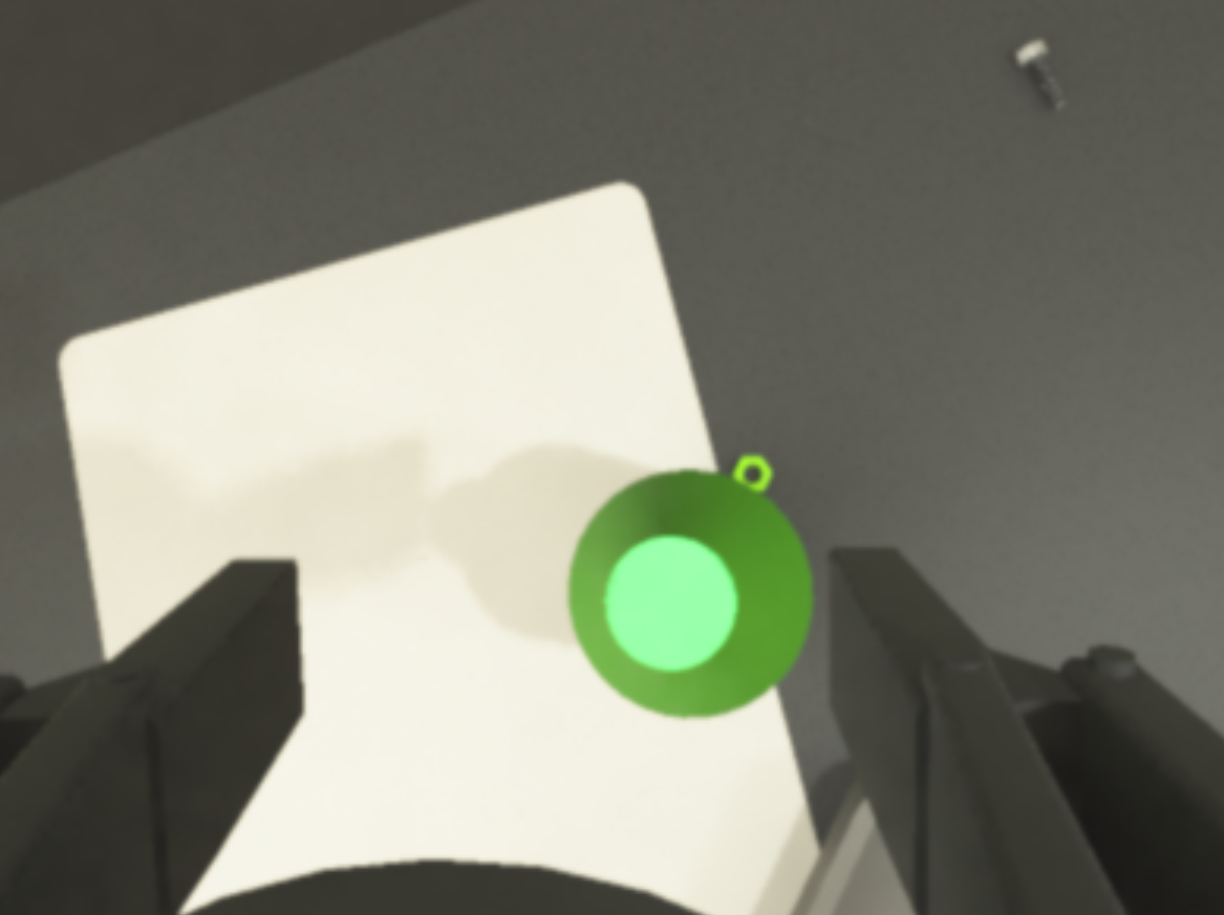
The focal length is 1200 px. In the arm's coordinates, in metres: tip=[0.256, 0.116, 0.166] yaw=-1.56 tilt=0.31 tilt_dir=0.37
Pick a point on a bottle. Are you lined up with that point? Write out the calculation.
Bottle: pixel (690, 592)
Going straight down, the gripper lands at: (648, 595)
Gap right in the picture ≈ 0.010 m
Gap up in the picture ≈ 0.000 m
Picture right, in the arm's axes = (cos(yaw), sin(yaw)) = (cos(-1.56), sin(-1.56)) = (0.011, -1.000)
Picture up, in the arm's axes = (-sin(yaw), cos(yaw)) = (1.000, 0.011)
Move = gap right × picture right + gap up × picture up = 0.010 × (0.011, -1.000) + 0.000 × (1.000, 0.011) = (0.000, -0.010) m
New position = tip + move = (0.256, 0.116) + (0.000, -0.010) = (0.256, 0.106) m
Length of the move = √(0.000² + (-0.010)²) = 0.010 m
Lined up (within 0.02 m)? 0.010 < 0.02, so yes
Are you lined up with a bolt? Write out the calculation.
Bolt: pixel (1039, 70)
Going straight down, the gripper lands at: (648, 595)
Gap right in the picture ≈ 0.145 m
Gap up in the picture ≈ 0.196 m
Picture right, in the arm's axes = (cos(yaw), sin(yaw)) = (cos(-1.56), sin(-1.56)) = (0.011, -1.000)
Picture up, in the arm's axes = (-sin(yaw), cos(yaw)) = (1.000, 0.011)
Move = gap right × picture right + gap up × picture up = 0.145 × (0.011, -1.000) + 0.196 × (1.000, 0.011) = (0.198, -0.143) m
New position = tip + move = (0.256, 0.116) + (0.198, -0.143) = (0.454, -0.027) m
Length of the move = √(0.198² + (-0.143)²) = 0.244 m
Lined up (within 0.02 m)? 0.244 ≥ 0.02, so no
